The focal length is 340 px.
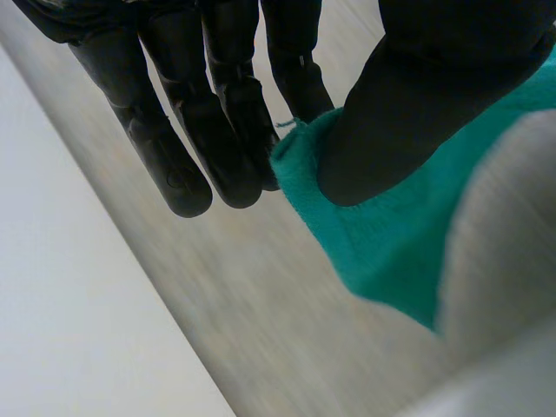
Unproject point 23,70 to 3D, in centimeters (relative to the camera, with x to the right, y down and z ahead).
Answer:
(-48.7, -26.9, 64.6)

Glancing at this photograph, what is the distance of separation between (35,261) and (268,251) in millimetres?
321

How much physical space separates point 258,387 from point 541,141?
1.960ft

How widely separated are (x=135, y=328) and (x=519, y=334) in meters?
0.57

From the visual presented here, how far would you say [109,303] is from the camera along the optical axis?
1.540 feet

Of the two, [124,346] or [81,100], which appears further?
[81,100]

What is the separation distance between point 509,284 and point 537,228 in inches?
3.80

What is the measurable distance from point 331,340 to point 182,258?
0.28 meters

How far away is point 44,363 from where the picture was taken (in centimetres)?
34.1

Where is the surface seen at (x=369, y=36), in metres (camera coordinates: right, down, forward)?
(0.153, -0.296, 0.572)

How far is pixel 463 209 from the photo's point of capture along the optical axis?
0.53m

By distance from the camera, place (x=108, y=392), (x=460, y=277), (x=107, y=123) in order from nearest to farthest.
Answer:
1. (x=108, y=392)
2. (x=460, y=277)
3. (x=107, y=123)

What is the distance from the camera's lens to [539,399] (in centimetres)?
38.9

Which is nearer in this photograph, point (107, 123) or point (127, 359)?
point (127, 359)

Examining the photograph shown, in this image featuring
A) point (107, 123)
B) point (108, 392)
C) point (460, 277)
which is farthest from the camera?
point (107, 123)

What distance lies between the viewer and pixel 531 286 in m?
0.51

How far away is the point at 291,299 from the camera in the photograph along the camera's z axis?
1.840ft

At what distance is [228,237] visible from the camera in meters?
0.58

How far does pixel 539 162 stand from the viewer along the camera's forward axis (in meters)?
0.52

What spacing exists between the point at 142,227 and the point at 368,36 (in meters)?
0.51

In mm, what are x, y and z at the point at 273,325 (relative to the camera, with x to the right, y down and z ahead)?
(-9, 188, 562)

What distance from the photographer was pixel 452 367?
52.0cm

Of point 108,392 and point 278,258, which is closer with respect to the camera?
point 108,392
